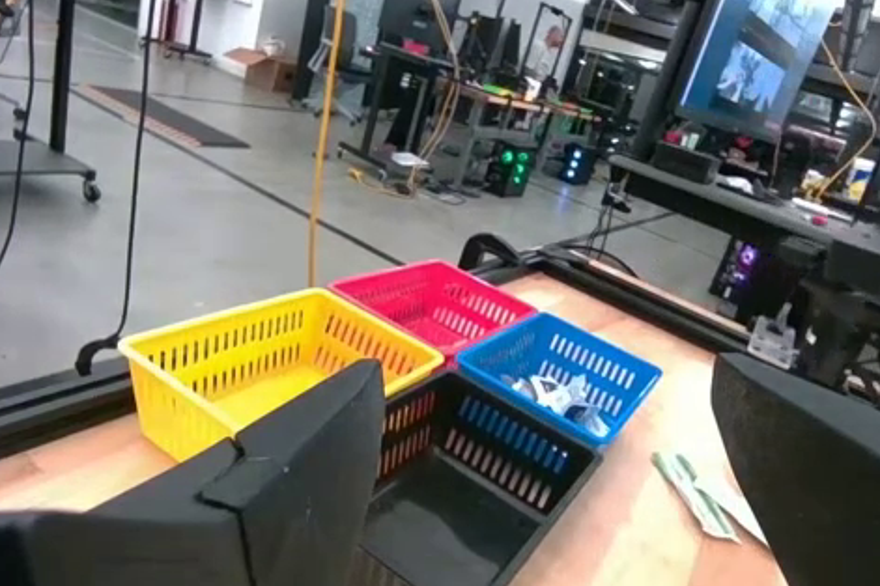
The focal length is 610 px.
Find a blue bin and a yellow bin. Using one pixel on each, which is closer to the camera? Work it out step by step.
Blue bin: pixel (544, 348), depth ≈ 51.5 cm
Yellow bin: pixel (228, 364), depth ≈ 36.3 cm
Depths: 36.3 < 51.5
Closer: yellow bin
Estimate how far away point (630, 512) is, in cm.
39.3
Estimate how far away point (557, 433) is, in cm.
35.6
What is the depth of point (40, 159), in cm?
235.2
